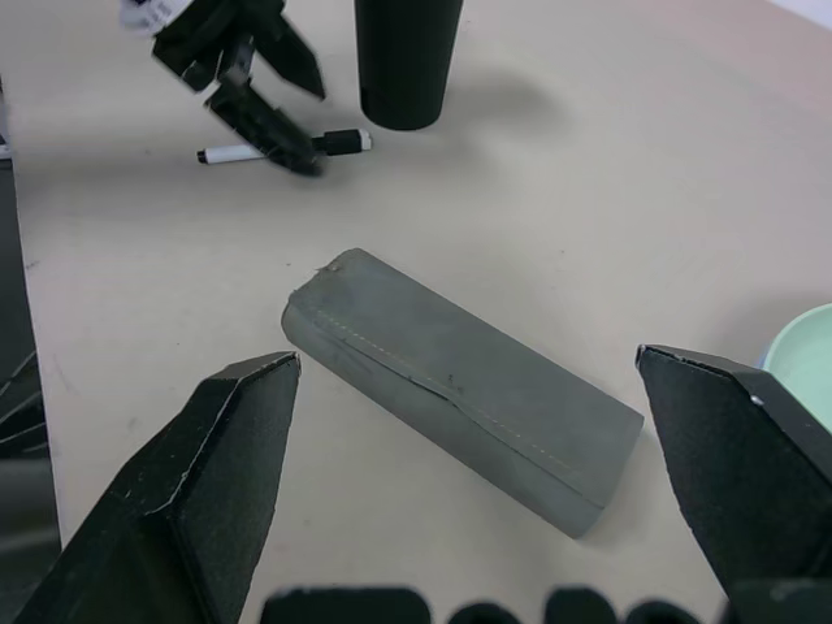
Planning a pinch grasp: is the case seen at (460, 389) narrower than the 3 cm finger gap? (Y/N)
N.
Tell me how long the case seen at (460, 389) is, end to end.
~15.8 cm.
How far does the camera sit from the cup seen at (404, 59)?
~30.9 cm.
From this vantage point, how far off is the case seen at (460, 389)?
~21.7 cm.
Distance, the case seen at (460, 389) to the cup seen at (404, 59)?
~20.9 cm.
